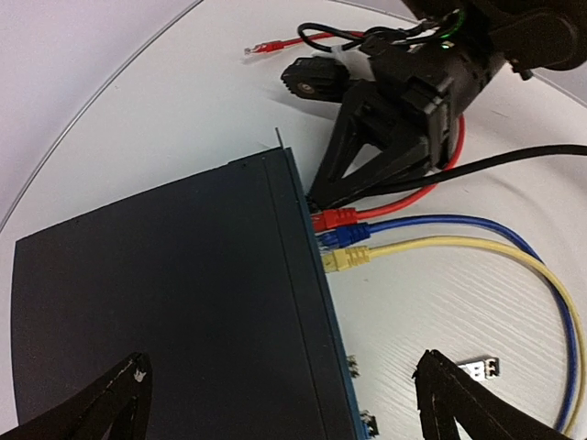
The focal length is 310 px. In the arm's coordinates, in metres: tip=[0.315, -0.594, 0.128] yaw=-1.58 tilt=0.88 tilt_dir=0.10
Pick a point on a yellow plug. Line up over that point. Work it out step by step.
Yellow plug: pixel (339, 260)
Spot straight below the gripper: (301, 366)
Error right in the image ≈ 0.024 m
Error up in the image ≈ 0.066 m
Image right, in the arm's axes = (cos(yaw), sin(yaw)) = (cos(-1.58), sin(-1.58)) = (-0.009, -1.000)
Image up, in the arm's axes = (-sin(yaw), cos(yaw)) = (1.000, -0.009)
Move = error right * image right + error up * image up = 0.024 * (-0.009, -1.000) + 0.066 * (1.000, -0.009) = (0.066, -0.025) m
Target = tip + move = (0.315, -0.594) + (0.066, -0.025) = (0.381, -0.619) m
Length of the move = sqrt(0.066^2 + (-0.025)^2) = 0.071 m
Lined up before moving (within 0.02 m)? 0.071 >= 0.02, so no
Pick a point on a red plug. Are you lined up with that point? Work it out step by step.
Red plug: pixel (328, 219)
Spot straight below the gripper: (301, 366)
Error right in the image ≈ 0.019 m
Error up in the image ≈ 0.091 m
Image right, in the arm's axes = (cos(yaw), sin(yaw)) = (cos(-1.58), sin(-1.58)) = (-0.009, -1.000)
Image up, in the arm's axes = (-sin(yaw), cos(yaw)) = (1.000, -0.009)
Move = error right * image right + error up * image up = 0.019 * (-0.009, -1.000) + 0.091 * (1.000, -0.009) = (0.091, -0.020) m
Target = tip + move = (0.315, -0.594) + (0.091, -0.020) = (0.406, -0.614) m
Length of the move = sqrt(0.091^2 + (-0.020)^2) = 0.093 m
Lined up (within 0.02 m)? 0.093 >= 0.02, so no
